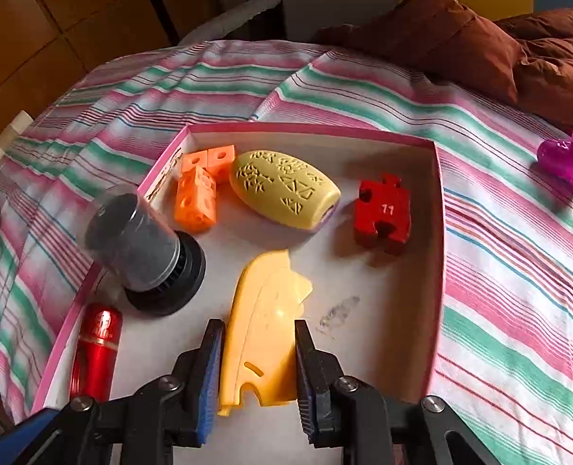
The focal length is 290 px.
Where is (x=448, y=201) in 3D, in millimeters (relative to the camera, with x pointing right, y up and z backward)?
(107, 21, -170)

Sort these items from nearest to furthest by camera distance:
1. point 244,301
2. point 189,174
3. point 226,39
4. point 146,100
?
point 244,301, point 189,174, point 146,100, point 226,39

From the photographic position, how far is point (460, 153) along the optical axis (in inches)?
7.56

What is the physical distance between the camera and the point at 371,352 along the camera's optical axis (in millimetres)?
128

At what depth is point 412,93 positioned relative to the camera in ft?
0.828

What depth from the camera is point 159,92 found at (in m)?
0.340

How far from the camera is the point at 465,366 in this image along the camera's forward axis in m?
0.117

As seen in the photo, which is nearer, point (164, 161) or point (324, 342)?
point (324, 342)

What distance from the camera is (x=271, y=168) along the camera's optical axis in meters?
0.168

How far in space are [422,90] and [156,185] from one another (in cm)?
26.6

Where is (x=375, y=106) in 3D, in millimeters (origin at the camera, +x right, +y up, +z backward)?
(83, 115, -240)

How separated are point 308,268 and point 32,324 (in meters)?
0.235

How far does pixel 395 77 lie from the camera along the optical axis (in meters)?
0.266

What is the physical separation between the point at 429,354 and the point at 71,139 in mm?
499

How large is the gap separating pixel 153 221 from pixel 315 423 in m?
0.116

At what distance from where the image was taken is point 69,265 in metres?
0.202

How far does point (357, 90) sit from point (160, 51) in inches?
18.94

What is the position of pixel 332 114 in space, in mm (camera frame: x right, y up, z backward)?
(42, 103, -238)

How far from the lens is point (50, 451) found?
0.035 m

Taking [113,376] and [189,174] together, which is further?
[189,174]

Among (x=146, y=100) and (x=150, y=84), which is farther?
(x=150, y=84)

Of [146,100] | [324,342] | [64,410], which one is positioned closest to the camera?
[64,410]

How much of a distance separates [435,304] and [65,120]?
2.083 ft
